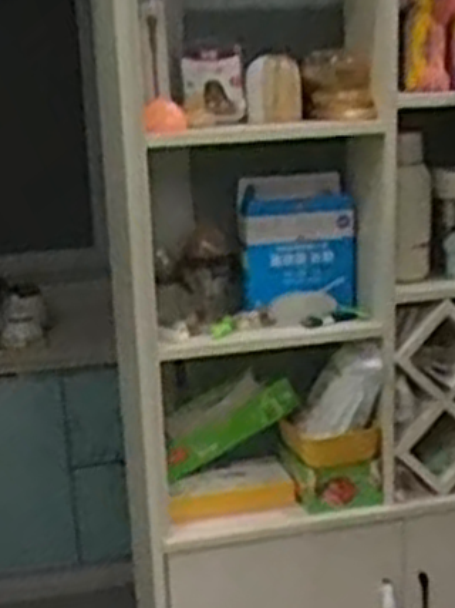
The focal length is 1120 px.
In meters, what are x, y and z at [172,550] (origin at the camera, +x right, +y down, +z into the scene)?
(-0.088, 0.390, 1.750)

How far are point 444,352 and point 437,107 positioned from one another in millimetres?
382

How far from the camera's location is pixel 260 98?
5.514ft

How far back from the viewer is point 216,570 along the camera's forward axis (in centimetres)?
181.5

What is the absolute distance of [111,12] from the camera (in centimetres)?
149.4

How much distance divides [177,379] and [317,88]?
0.506m

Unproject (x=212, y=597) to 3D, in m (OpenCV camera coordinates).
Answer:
(-0.026, 0.488, 1.827)

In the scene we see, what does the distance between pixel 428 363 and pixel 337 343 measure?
0.498ft

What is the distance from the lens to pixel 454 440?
1.882 metres

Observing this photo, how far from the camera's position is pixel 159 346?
5.462 ft

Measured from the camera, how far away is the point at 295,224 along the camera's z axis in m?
1.745

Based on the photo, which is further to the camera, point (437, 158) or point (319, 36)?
point (437, 158)

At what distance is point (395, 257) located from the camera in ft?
5.735

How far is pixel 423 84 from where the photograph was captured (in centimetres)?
162.3

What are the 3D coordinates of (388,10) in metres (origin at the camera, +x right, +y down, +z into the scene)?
(0.218, -0.390, 1.563)

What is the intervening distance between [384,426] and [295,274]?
293mm

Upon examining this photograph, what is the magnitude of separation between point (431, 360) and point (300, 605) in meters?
0.481

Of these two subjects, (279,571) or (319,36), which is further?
(279,571)

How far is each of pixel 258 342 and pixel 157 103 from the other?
16.48 inches

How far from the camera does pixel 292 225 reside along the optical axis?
174.8 cm
